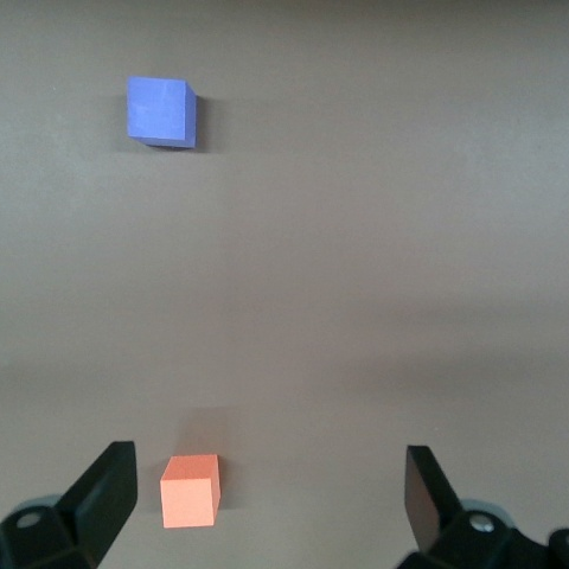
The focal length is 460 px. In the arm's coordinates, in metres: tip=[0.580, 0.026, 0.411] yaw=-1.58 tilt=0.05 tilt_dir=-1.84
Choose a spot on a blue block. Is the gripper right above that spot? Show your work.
Blue block: pixel (161, 103)
Where the gripper would land: (277, 292)
Error right in the image ≈ -0.115 m
Error up in the image ≈ 0.209 m
Image right, in the arm's axes = (cos(yaw), sin(yaw)) = (cos(-1.58), sin(-1.58)) = (-0.009, -1.000)
Image up, in the arm's axes = (-sin(yaw), cos(yaw)) = (1.000, -0.009)
Move = error right * image right + error up * image up = -0.115 * (-0.009, -1.000) + 0.209 * (1.000, -0.009) = (0.210, 0.113) m
New position = tip + move = (0.580, 0.026) + (0.210, 0.113) = (0.790, 0.139) m
Length of the move = sqrt(0.210^2 + 0.113^2) = 0.238 m
Lined up (within 0.02 m)? 0.238 >= 0.02, so no
